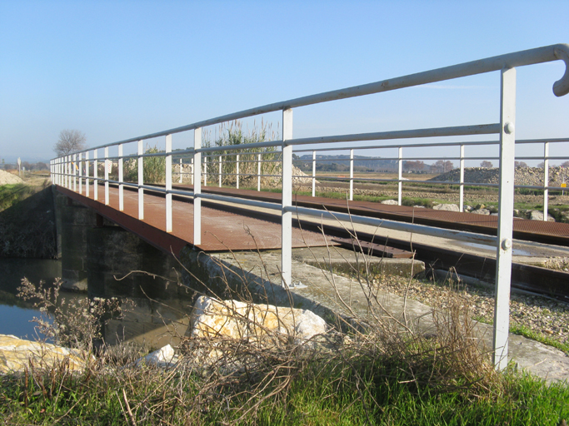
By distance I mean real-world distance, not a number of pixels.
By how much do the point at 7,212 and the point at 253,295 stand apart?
1145 inches

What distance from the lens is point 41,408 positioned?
7.08 ft

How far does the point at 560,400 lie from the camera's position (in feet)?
5.56

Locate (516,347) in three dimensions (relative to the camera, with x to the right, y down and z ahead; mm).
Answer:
(1101, 639, 2252)

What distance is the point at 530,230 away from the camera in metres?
5.06

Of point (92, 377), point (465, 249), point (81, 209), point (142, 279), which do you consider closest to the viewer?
point (92, 377)

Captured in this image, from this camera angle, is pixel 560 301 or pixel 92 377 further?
pixel 560 301

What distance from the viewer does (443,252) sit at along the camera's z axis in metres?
4.68

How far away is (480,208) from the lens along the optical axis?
34.4 ft

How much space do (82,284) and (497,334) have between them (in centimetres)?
1727

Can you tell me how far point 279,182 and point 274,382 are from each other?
17.8 metres

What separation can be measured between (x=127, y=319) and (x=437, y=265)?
7.70 m

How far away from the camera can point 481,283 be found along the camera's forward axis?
407 cm

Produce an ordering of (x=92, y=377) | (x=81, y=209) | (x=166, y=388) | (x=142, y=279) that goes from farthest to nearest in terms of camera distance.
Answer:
(x=81, y=209)
(x=142, y=279)
(x=92, y=377)
(x=166, y=388)

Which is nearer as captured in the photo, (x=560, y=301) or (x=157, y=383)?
(x=157, y=383)

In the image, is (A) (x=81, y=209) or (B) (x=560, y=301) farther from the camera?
(A) (x=81, y=209)

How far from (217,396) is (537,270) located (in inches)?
116

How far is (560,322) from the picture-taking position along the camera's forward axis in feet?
10.1

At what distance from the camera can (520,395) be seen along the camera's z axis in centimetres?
174

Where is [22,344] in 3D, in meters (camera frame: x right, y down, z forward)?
(-1.85, 0.93, 3.35)

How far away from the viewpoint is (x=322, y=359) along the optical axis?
2.13 m

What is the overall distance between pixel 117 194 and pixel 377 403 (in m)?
12.1

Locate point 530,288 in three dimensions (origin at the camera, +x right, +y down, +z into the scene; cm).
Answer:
(199, 61, 383)
